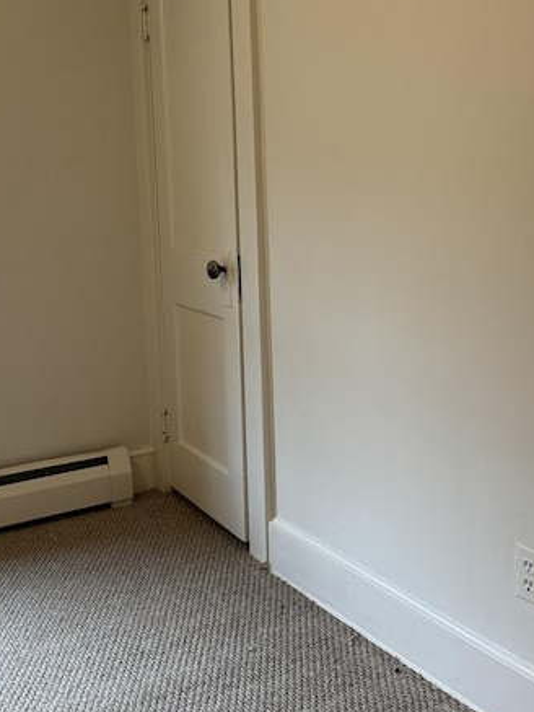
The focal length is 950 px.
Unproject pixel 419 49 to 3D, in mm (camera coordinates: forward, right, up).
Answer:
(2115, 347, 697)

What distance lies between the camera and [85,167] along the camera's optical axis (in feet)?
10.9

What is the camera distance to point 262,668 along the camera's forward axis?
243 centimetres

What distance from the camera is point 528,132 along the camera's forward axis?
73.7 inches

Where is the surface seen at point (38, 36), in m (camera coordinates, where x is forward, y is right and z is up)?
(3.15, -0.78, 1.08)

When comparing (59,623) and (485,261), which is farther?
(59,623)

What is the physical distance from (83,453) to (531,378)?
1.97 metres

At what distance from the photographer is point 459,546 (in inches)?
87.8

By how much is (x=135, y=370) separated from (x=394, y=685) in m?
1.63

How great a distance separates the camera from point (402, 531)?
7.91 feet

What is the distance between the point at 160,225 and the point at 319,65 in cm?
110

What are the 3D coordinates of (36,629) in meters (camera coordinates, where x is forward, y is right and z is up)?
(2.66, -0.63, -0.75)

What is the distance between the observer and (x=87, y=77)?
3262mm

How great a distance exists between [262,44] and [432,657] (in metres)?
1.69

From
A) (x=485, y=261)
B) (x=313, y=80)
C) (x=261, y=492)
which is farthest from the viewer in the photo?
(x=261, y=492)

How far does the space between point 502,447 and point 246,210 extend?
3.70 ft

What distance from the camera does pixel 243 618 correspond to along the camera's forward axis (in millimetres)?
2674

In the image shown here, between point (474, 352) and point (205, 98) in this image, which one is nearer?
point (474, 352)

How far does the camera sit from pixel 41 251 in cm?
329

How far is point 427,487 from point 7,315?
1668 millimetres

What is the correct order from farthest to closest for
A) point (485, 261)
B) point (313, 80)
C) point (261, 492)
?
point (261, 492) → point (313, 80) → point (485, 261)

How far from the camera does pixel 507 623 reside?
213 centimetres
